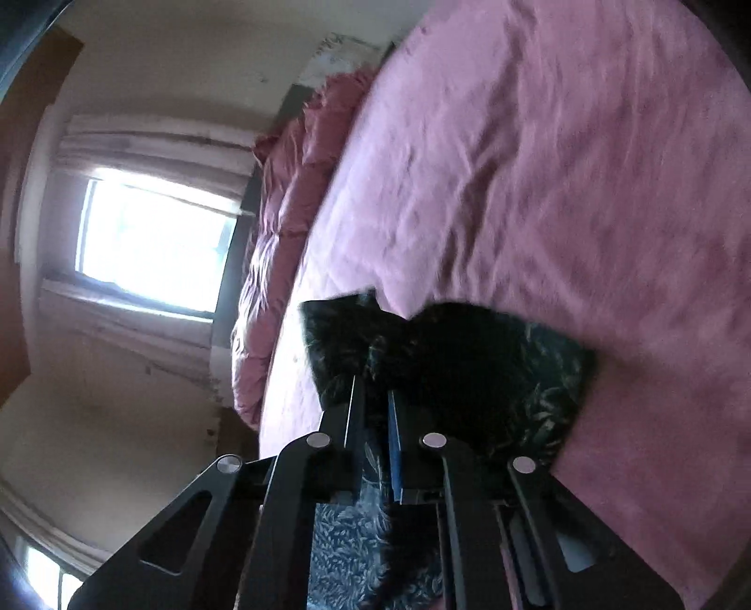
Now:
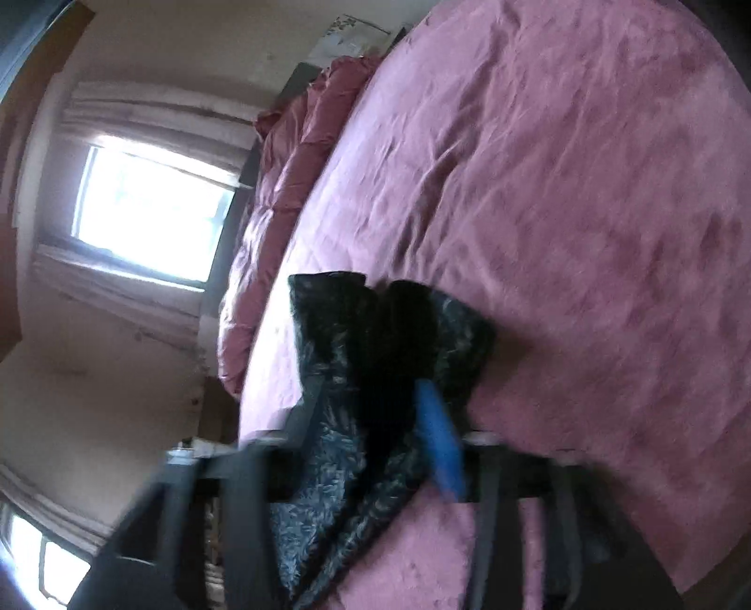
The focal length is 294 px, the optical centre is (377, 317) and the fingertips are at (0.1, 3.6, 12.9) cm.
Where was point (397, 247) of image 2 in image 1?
[441, 264]
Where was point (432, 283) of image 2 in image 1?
[494, 303]
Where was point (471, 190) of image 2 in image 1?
[525, 194]
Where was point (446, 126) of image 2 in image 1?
[478, 128]
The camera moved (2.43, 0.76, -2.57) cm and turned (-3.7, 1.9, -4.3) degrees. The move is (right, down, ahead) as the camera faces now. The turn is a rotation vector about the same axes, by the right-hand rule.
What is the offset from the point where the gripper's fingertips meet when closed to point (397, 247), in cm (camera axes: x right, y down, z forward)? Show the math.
Match in image 1: (441, 264)
Lens distortion: small
Without the rotation = (441, 264) rotated by (3.7, -1.9, 4.3) degrees = (436, 249)
Parallax in x = 436 - 397 = 39 px
Pixels from centre = 436 - 377 = 59 px
Depth = (focal length × move right - pixels from centre × move ahead) / parallax = (294 × 2.43 - 59 × (-2.57)) / 39 = (714.42 - (-151.63)) / 39 = 866.05 / 39 = 22.2 cm
Right of the camera = (x - centre x) × depth / focal length = (397 - 377) × 22.2 / 294 = 1.5 cm
Down from the camera = (y - centre y) × depth / focal length = (247 - 317) × 22.2 / 294 = -5.3 cm
Offset = (right, down, depth) - fingertips = (1.5, -5.3, 22.2) - (0.1, 3.6, 12.9) = (1.4, -8.9, 9.3) cm
Would the fingertips close on that exact spot? no
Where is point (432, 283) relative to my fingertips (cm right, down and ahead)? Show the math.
Match in image 1: (494, 303)
Lens distortion: too large to triangulate
Depth ≈ 17.0 cm
Right of the camera = (x - centre x) × depth / focal length = (432 - 377) × 17.0 / 294 = 3.2 cm
Down from the camera = (y - centre y) × depth / focal length = (283 - 317) × 17.0 / 294 = -2.0 cm
Offset = (right, down, depth) - fingertips = (3.2, -2.0, 17.0) - (0.1, 3.6, 12.9) = (3.1, -5.6, 4.1) cm
Would the fingertips close on that exact spot? no
